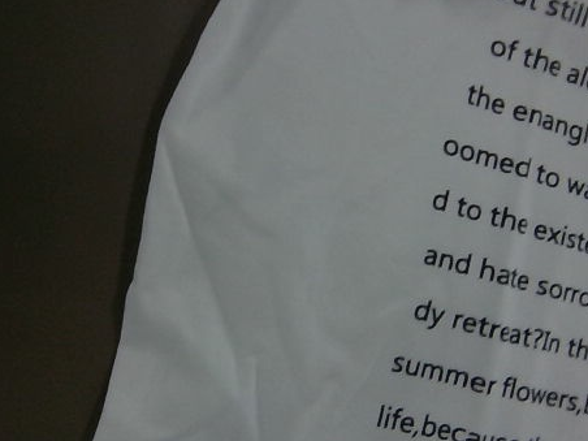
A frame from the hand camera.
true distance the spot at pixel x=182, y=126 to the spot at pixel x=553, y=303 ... 169 millimeters
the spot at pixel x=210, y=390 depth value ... 218 millimeters
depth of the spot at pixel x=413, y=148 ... 237 millimeters
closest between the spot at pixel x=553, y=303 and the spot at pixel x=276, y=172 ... the spot at pixel x=276, y=172
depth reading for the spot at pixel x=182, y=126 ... 211 millimeters
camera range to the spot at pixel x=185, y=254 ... 215 millimeters
